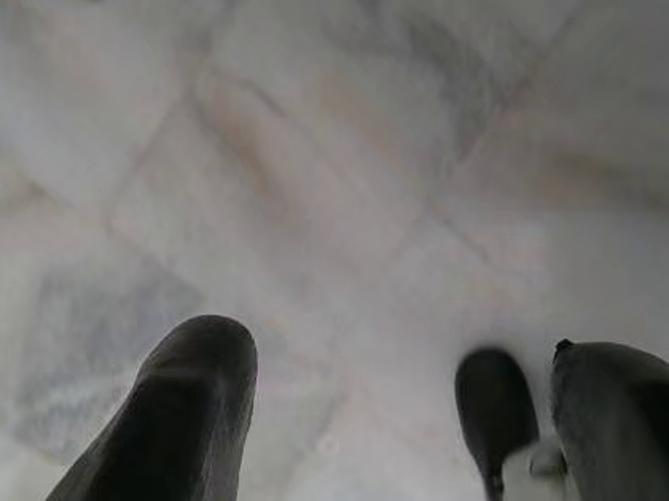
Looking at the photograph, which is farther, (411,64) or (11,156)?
(11,156)

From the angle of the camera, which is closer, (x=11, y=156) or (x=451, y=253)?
(x=451, y=253)

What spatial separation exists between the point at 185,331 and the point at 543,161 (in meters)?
0.592

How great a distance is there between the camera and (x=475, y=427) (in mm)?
595

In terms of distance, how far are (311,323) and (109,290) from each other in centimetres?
22.3

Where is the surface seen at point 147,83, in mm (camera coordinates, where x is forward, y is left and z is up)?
(695, 197, 176)

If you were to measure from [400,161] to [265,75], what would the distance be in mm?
166

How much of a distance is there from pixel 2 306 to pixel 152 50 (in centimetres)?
32.5

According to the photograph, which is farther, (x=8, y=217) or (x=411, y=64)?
(x=8, y=217)

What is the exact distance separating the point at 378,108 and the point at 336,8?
0.111 metres

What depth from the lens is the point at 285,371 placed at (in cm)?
66.3

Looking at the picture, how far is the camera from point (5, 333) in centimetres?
71.4

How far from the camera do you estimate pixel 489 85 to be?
0.640 metres

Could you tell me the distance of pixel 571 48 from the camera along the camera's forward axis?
0.630 m

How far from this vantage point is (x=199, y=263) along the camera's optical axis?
68.1 cm

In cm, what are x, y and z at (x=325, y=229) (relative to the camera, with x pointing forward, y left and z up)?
(66.1, 0.9, 2.1)

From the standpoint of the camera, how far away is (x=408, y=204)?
64.9cm

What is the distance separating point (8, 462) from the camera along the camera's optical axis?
0.711 metres

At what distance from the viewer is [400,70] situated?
654 millimetres

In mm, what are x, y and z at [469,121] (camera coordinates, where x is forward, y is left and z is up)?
(642, -133, 127)

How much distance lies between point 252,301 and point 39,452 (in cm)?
29.7
